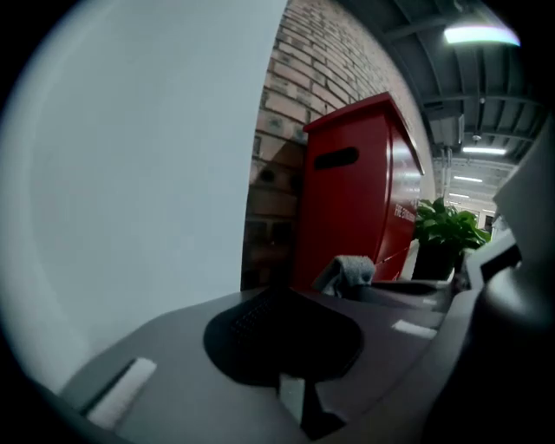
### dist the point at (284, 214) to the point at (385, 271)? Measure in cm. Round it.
24 cm

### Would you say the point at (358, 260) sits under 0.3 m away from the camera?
yes

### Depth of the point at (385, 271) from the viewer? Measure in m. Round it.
0.19 m

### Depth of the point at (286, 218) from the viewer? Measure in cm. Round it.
31 cm

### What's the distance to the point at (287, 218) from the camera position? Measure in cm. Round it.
31 cm

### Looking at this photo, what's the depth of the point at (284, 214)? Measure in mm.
305 mm

